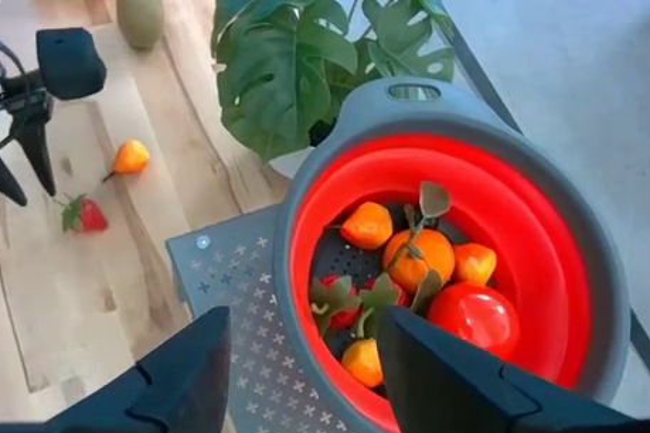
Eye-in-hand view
> At a 0.8 inches opening, is the red strawberry seen at column 82, row 217 too wide for the gripper fingers?
Yes.
> With the red strawberry seen at column 82, row 217 as the goal, is the required motion of the small orange fruit seen at column 360, row 358 to the left or to the right in the image?
Left.
> Horizontally in the photo, is the path from the red strawberry seen at column 82, row 217 to the red bowl seen at column 504, row 214 to the right or to the left?
Right.
> With respect to the small orange fruit seen at column 360, row 358, does the red strawberry seen at column 82, row 217 appear down or up in the frame?
Up.
